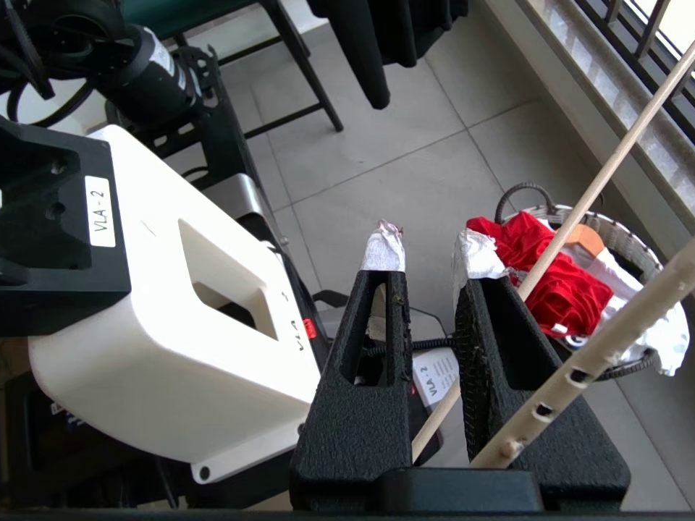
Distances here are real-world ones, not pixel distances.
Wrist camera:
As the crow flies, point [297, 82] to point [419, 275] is 85.9 centimetres.
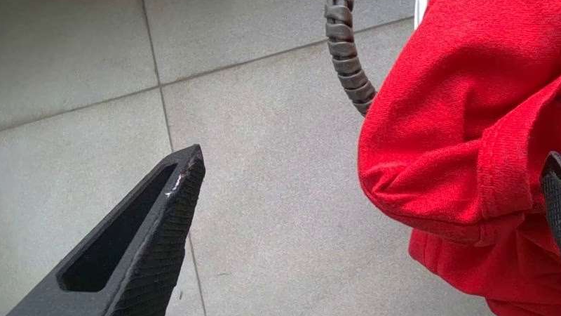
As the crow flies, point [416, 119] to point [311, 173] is 50.7 centimetres.
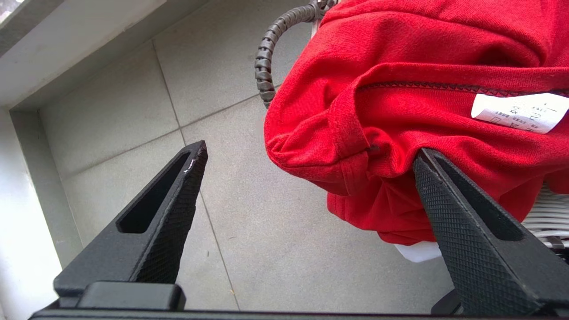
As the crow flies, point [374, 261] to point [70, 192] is 99.9 centimetres.
